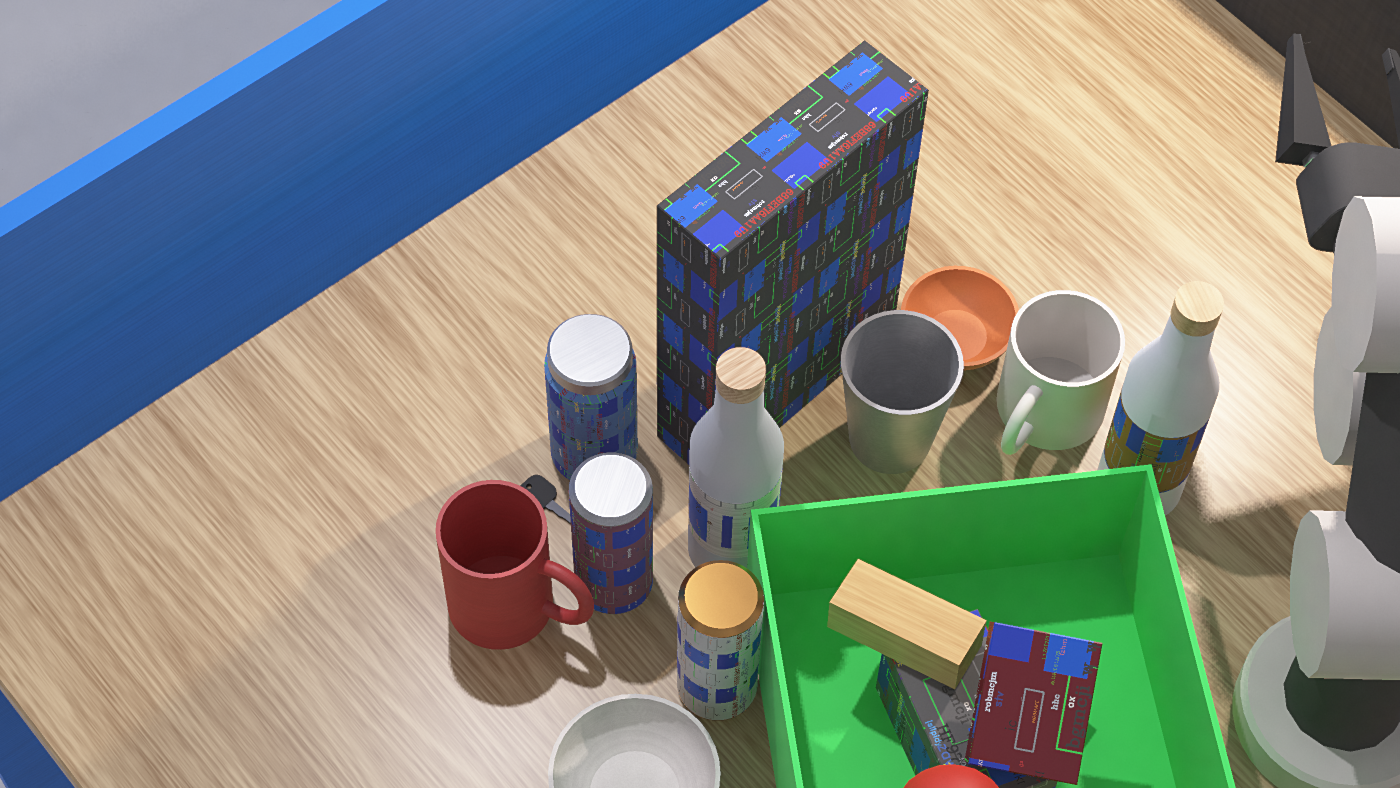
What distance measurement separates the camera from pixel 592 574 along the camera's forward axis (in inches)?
64.94

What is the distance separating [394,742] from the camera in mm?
1648

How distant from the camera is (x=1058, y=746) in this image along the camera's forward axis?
153.1cm

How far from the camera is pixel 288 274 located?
1.90 m

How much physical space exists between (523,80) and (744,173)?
43.8 cm

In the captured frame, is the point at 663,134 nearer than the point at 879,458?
No

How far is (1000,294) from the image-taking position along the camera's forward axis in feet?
5.92

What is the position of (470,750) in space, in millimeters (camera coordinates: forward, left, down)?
(1646, 149, 232)

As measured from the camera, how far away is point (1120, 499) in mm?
1652

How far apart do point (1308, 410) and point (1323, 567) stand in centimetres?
32.9

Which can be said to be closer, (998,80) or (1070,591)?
(1070,591)

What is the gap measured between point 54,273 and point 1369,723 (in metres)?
0.91

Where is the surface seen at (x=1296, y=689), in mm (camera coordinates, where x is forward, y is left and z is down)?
(1606, -378, 187)

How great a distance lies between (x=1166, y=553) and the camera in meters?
1.60

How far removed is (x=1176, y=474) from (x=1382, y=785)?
0.24m

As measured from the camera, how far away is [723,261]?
1514 mm

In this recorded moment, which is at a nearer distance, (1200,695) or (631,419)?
(1200,695)
